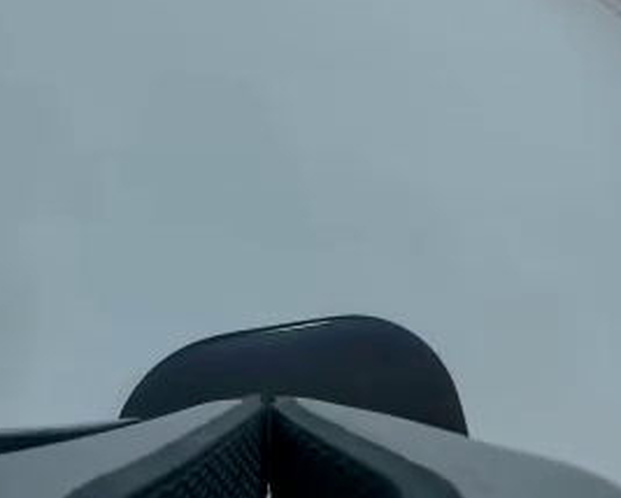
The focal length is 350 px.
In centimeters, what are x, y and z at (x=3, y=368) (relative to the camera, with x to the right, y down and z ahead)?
(-36.1, 15.3, 32.0)

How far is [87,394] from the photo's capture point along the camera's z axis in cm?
35.0

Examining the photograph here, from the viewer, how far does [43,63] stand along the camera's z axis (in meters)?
0.399

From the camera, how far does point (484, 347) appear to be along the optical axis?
0.538 meters

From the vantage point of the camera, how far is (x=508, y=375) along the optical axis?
0.544 meters

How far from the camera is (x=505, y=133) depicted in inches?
26.14

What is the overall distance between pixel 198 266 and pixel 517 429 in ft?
1.888

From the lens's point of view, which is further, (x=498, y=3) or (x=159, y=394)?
(x=498, y=3)

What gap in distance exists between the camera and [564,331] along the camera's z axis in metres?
0.606

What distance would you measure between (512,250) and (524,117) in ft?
1.072

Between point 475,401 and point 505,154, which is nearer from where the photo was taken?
point 475,401

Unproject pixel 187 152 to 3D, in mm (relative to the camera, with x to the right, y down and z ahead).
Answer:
(-167, -132, 448)

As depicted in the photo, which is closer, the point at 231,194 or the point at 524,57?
the point at 231,194

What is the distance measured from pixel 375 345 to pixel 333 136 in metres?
0.312

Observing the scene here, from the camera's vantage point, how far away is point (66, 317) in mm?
359

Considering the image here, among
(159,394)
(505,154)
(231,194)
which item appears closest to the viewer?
(159,394)

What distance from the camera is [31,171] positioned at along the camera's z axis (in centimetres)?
37.2

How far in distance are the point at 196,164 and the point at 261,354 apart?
0.264m

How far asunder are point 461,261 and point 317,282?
25.1 centimetres

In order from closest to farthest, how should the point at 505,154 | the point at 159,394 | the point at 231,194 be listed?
the point at 159,394 < the point at 231,194 < the point at 505,154

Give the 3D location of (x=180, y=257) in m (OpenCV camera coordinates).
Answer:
(-0.162, 0.012, 0.419)

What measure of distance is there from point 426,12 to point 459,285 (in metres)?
0.594

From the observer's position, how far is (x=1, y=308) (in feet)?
1.089
